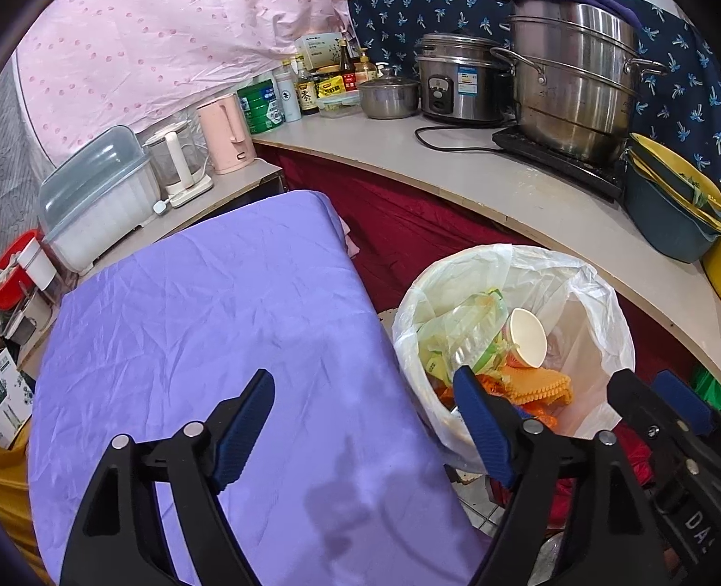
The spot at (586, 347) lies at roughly 24.4 centimetres from the camera.
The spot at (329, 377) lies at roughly 26.1 centimetres from the camera.
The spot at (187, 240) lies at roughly 45.7 centimetres from the camera.
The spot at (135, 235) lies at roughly 60.1 centimetres from the camera.
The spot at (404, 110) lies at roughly 69.2 centimetres from the camera.
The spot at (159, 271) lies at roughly 40.6 centimetres from the camera.
